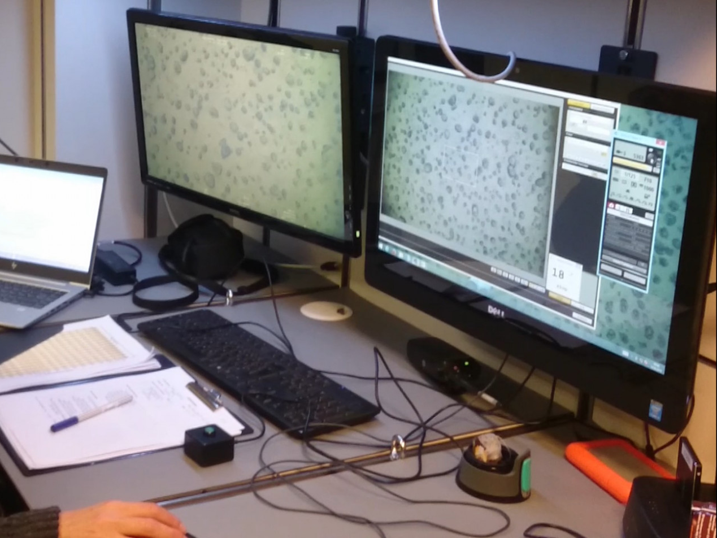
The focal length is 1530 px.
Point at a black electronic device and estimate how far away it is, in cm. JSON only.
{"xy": [247, 121], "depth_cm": 233.8}
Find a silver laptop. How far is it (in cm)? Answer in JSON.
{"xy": [24, 235], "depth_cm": 239.6}
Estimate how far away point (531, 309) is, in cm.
187.6
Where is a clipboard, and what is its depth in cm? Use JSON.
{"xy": [63, 468], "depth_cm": 180.1}
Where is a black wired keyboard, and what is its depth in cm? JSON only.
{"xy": [259, 373], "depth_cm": 203.1}
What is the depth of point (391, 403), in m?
1.981
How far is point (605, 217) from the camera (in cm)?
174.9
